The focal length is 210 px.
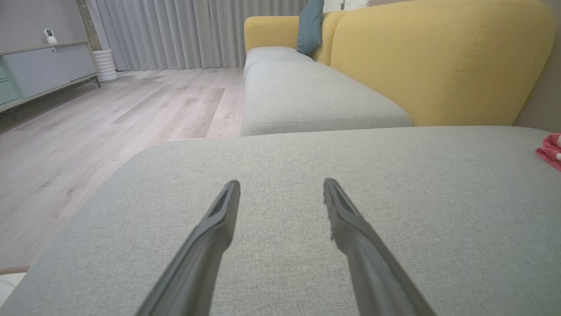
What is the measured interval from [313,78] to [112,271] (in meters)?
0.964

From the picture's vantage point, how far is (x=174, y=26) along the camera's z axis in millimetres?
3081

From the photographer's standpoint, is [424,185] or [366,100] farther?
[366,100]

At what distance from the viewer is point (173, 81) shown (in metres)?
2.610

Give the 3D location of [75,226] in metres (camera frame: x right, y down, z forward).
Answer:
(-0.275, 0.079, 0.275)

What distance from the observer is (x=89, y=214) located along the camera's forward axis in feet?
0.955

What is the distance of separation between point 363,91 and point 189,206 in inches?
30.68

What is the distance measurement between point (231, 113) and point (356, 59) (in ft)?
3.138

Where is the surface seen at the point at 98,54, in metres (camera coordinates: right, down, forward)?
(-2.185, -1.367, 2.469)

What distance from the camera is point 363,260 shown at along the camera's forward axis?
6.6 centimetres

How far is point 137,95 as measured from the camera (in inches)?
83.99

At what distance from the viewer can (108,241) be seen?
24.7 cm

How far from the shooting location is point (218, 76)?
2.878 m

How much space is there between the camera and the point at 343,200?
8.9 centimetres

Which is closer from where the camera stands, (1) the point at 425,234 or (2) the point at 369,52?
(1) the point at 425,234

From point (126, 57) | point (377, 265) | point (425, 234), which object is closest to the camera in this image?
point (377, 265)

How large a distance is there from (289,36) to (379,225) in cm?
275.8
